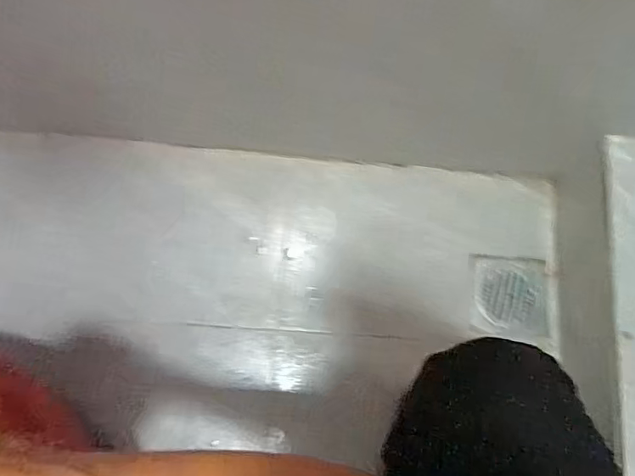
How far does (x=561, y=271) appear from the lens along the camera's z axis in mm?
634

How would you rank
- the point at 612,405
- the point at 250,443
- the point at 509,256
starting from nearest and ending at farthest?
the point at 612,405, the point at 250,443, the point at 509,256

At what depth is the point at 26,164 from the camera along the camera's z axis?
67.6 centimetres

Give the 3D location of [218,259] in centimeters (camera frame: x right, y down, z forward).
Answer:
(-12.2, 2.7, 65.4)

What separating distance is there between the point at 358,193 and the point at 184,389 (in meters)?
0.327

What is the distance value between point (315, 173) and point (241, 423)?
32.6cm

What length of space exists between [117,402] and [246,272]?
0.655 ft

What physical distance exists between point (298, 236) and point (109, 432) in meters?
0.303

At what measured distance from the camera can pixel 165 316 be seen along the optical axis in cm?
63.2

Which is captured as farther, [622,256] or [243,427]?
[243,427]

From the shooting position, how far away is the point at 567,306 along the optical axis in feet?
2.020

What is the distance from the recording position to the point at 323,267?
0.671 metres

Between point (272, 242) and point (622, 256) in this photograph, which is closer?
point (622, 256)

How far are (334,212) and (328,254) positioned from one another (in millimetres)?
57

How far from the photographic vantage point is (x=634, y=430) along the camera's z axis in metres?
0.484

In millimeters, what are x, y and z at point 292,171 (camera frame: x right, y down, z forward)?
(-32, -88, 683)

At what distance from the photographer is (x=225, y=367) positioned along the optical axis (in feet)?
2.051

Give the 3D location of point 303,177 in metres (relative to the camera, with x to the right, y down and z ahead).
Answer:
(-0.017, -0.080, 0.685)

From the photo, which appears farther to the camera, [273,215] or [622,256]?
[273,215]

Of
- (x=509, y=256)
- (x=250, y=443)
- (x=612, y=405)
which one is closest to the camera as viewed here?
(x=612, y=405)

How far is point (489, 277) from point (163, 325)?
41.2 centimetres

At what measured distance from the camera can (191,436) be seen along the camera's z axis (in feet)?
1.921

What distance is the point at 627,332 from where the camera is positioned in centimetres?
50.2
